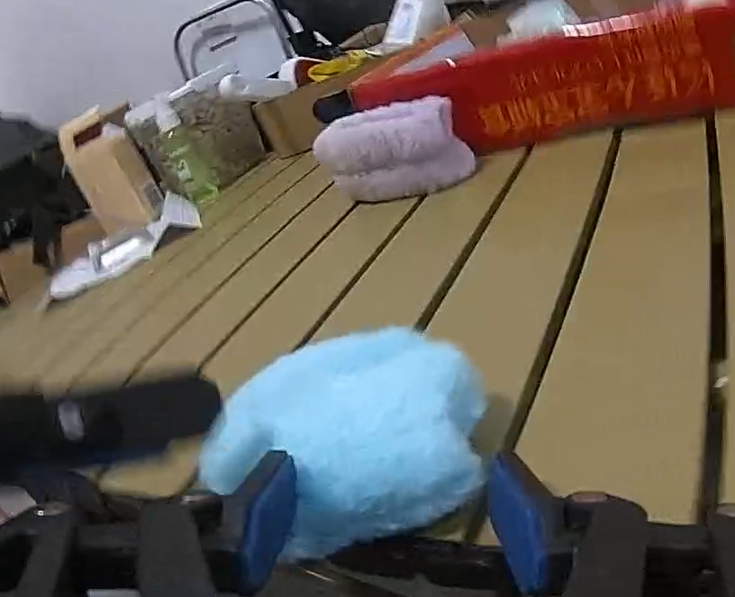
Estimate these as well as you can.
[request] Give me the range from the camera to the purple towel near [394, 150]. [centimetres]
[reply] 39.5 cm
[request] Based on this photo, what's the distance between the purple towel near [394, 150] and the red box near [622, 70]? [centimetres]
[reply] 14.5 cm
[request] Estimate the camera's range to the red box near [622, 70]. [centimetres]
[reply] 35.5 cm
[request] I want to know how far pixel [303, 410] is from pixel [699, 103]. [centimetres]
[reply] 30.9 cm
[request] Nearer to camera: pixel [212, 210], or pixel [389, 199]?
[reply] pixel [389, 199]
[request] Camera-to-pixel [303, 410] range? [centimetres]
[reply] 16.5 cm
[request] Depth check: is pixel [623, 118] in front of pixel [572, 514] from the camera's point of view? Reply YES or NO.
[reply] NO
